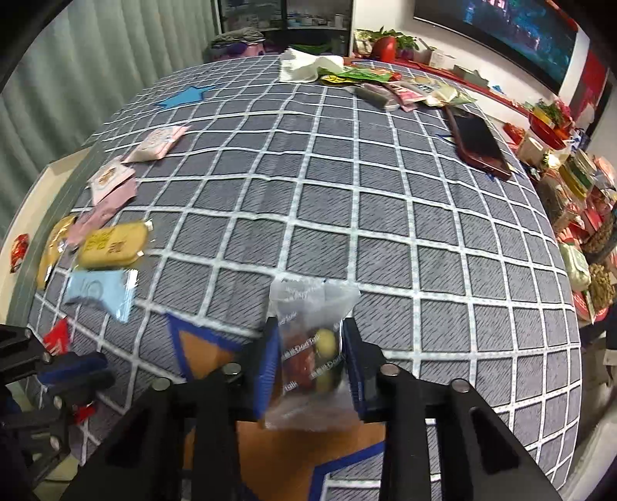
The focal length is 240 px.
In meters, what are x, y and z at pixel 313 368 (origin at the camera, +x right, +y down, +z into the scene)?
(0.002, 0.053, 0.112)

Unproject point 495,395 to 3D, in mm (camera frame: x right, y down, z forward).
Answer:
(120, 85, 101)

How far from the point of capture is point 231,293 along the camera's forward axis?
0.439 feet

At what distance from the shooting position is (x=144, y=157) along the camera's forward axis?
195 millimetres

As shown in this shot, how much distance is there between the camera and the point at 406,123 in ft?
0.77

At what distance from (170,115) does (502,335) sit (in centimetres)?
45.1

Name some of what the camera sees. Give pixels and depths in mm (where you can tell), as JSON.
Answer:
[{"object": "grey checked cloth", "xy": [386, 216], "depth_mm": 162}, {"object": "dark phone", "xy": [478, 143], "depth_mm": 215}, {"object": "red packet", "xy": [57, 339]}, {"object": "orange star", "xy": [208, 355], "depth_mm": 116}]

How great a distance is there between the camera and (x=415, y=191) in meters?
0.17

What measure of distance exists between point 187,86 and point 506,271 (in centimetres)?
56.4

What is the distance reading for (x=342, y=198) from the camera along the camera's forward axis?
16.8 cm

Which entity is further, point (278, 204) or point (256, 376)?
point (278, 204)

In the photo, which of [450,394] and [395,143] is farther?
[395,143]

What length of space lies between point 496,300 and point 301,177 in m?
0.18

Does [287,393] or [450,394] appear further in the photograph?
[287,393]

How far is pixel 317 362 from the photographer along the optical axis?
4.43 inches

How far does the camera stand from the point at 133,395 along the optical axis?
99 millimetres

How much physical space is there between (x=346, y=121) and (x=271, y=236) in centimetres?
16.7

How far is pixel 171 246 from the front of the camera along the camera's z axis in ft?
0.49
